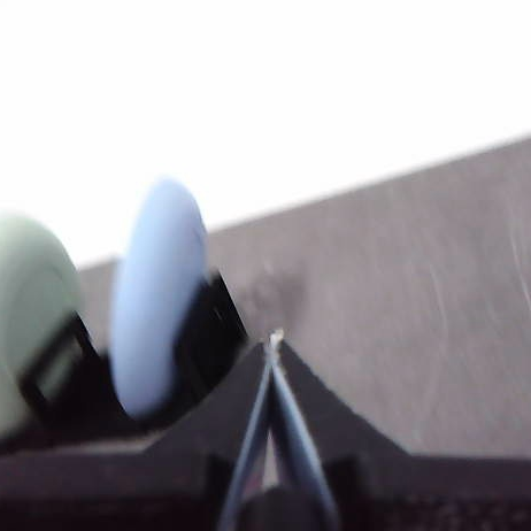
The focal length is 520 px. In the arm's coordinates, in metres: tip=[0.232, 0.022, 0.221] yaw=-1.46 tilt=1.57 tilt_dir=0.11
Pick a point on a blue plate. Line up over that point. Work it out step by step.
Blue plate: at (158, 295)
Going straight down, the gripper lands: below the image
Gap right in the image: about -0.103 m
Gap up in the image: about 0.220 m
Image right, in the arm's axes = (cos(yaw), sin(yaw)) = (cos(-1.46), sin(-1.46)) = (0.111, -0.994)
Image up, in the arm's axes = (-sin(yaw), cos(yaw)) = (0.994, 0.111)
Move = gap right * image right + gap up * image up = -0.103 * (0.111, -0.994) + 0.220 * (0.994, 0.111) = (0.207, 0.127) m
New position = tip + move = (0.232, 0.022) + (0.207, 0.127) = (0.439, 0.149) m
Length of the move = sqrt(0.207^2 + 0.127^2) = 0.243 m
Lined up before moving (within 0.02 m)? 0.243 >= 0.02, so no
